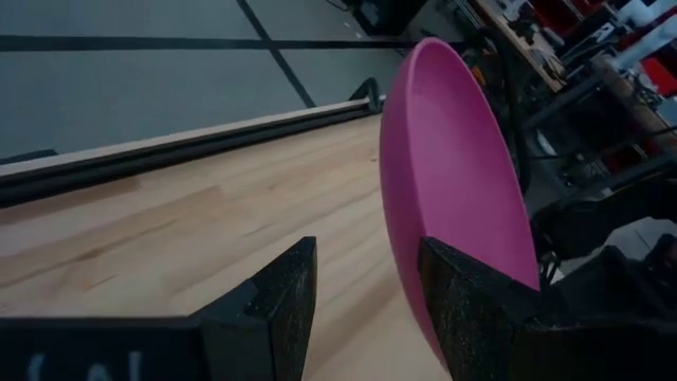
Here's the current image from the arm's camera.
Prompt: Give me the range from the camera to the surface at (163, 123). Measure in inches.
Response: Roughly 53.6 in from the viewpoint.

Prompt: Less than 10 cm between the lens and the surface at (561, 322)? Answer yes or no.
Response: yes

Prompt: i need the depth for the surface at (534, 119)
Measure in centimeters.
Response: It's 228.4 cm away.

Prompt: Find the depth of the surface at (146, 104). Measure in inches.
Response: Roughly 53.6 in from the viewpoint.

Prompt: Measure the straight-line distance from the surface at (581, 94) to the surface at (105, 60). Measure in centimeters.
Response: Straight line: 259.8 cm.

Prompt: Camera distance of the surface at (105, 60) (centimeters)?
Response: Roughly 136.3 cm from the viewpoint.

